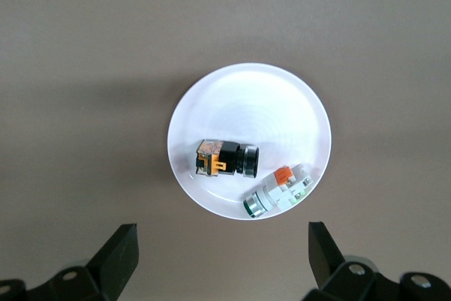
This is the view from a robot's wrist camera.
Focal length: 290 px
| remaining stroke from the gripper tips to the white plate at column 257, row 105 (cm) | 17.6 |
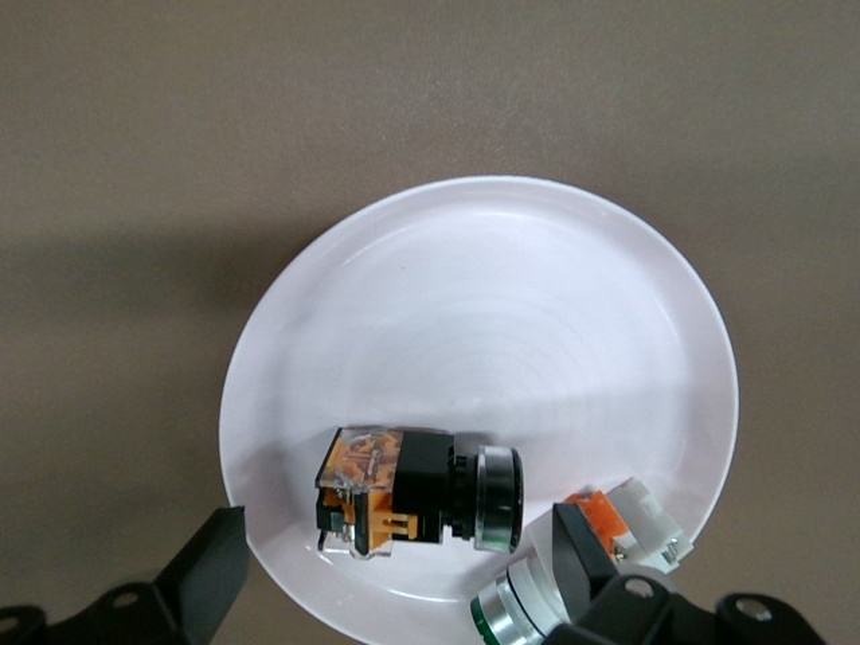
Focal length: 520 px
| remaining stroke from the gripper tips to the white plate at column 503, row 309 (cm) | 3.1 |
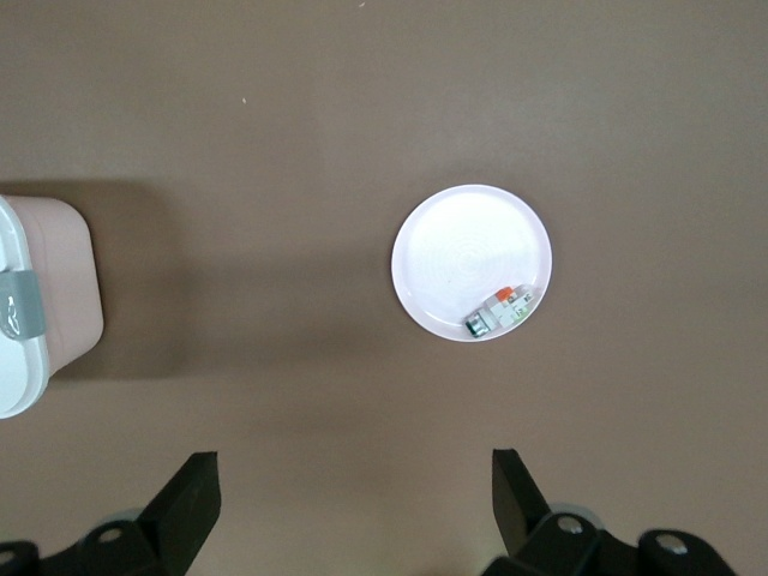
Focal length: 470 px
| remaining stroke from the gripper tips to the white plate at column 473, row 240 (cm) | 39.3 |
